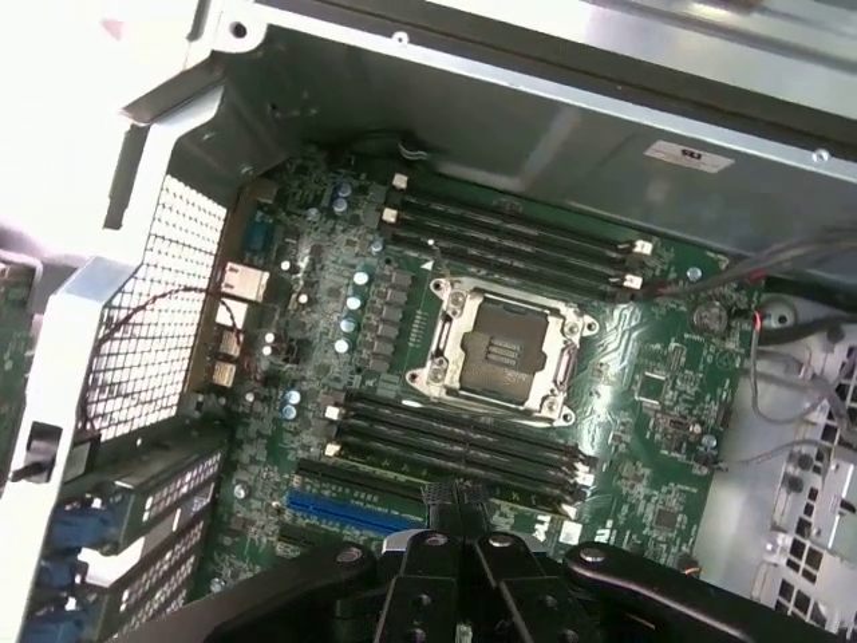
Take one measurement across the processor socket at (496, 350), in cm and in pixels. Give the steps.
Actual span ~ 8.3 cm
Opposite edges: (435, 335), (571, 369)
Apparent span = sqrt((571 - 435)**2 + (369 - 335)**2) = 140 px
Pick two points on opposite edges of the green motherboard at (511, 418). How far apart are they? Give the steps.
Actual span ~ 30.1 cm
Opposite edges: (211, 363), (715, 456)
Apparent span = sqrt((715 - 211)**2 + (456 - 363)**2) = 513 px
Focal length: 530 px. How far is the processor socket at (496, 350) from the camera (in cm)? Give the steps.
Depth = focal length * actual span / apparent span = 530 * 8.3 / 140 = 31.4 cm
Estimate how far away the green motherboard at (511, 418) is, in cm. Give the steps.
Depth = focal length * actual span / apparent span = 530 * 30.1 / 513 = 31.1 cm
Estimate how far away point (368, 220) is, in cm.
30.8
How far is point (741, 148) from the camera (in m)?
0.17
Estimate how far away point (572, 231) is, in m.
0.31
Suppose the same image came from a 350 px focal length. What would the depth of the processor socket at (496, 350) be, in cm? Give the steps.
Depth = focal length * actual span / apparent span = 350 * 8.3 / 140 = 20.8 cm
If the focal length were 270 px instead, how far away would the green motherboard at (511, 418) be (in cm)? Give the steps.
Depth = focal length * actual span / apparent span = 270 * 30.1 / 513 = 15.8 cm
